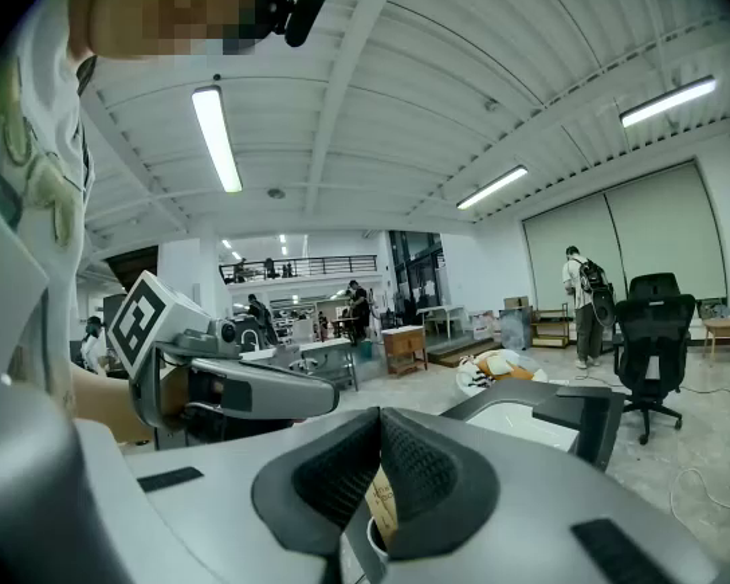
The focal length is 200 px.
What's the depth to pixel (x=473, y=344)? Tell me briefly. Pixel (x=473, y=344) appears at a camera distance of 12.7 feet.
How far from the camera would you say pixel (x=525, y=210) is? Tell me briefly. Pixel (x=525, y=210) appears at a camera distance of 11.6 feet.
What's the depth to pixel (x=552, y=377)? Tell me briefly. The z-distance from the camera to pixel (x=552, y=377) is 6.2 feet.
